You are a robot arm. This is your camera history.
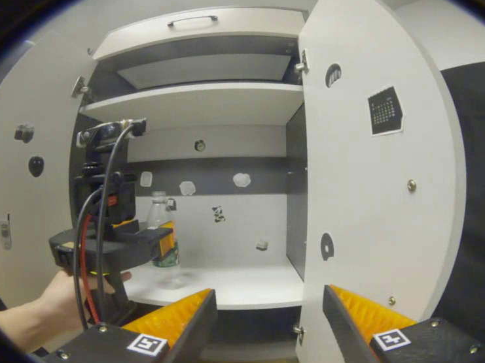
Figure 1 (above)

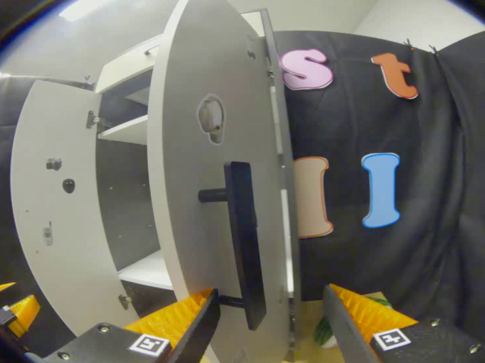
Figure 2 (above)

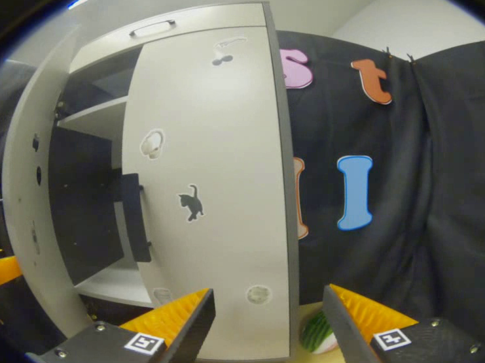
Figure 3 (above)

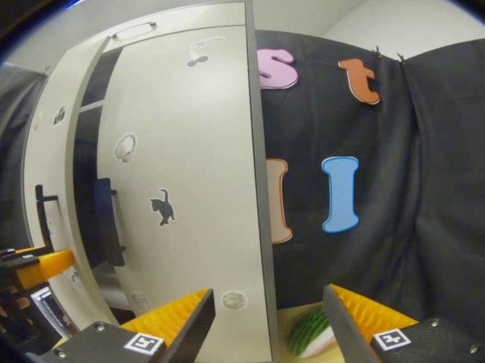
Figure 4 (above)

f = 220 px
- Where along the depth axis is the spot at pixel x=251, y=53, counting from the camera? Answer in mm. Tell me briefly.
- The depth is 290 millimetres.
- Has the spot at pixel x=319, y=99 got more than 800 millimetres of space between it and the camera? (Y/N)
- N
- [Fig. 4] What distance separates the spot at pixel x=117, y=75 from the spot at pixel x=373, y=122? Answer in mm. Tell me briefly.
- Straight line: 807 millimetres.
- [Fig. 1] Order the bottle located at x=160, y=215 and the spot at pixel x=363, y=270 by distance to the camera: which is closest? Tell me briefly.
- the spot at pixel x=363, y=270
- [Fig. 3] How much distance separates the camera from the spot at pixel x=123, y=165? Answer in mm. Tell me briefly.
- Looks like 295 millimetres.
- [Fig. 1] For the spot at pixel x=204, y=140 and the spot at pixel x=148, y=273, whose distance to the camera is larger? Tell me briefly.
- the spot at pixel x=204, y=140
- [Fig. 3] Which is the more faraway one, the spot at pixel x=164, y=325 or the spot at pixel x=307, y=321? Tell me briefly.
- I'd go with the spot at pixel x=307, y=321.
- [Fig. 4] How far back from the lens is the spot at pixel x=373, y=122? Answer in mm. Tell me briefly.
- The spot at pixel x=373, y=122 sits about 649 millimetres away.
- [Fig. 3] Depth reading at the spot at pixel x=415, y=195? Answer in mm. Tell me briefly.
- 622 millimetres.
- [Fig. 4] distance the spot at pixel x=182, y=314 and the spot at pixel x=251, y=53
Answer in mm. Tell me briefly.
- approx 389 millimetres
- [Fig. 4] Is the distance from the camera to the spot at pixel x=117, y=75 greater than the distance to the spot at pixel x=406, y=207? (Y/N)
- N
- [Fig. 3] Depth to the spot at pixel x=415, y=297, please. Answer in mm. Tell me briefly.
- Around 576 millimetres.
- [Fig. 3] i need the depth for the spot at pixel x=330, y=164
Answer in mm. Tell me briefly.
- About 629 millimetres.
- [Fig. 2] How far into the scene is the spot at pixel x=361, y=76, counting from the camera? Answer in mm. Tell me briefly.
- Somewhere near 585 millimetres.
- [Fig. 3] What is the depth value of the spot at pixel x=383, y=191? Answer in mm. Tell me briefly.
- It's 630 millimetres away.
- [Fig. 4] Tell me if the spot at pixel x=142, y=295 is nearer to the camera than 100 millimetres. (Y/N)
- N
